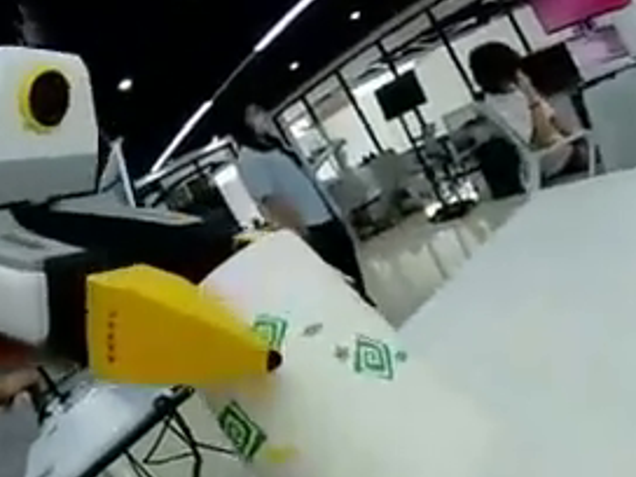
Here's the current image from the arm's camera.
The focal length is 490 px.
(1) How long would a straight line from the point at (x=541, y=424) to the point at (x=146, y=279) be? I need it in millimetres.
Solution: Approximately 369 mm.
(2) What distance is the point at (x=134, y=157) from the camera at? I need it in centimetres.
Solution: Approximately 557.2 cm.
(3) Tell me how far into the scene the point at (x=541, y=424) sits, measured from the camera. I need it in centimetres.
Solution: Approximately 36.4 cm.
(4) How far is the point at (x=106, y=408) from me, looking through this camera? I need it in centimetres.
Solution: Approximately 54.2 cm.
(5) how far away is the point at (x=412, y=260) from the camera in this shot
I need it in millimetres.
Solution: Approximately 3721 mm.
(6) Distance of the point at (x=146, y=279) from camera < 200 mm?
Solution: Yes.
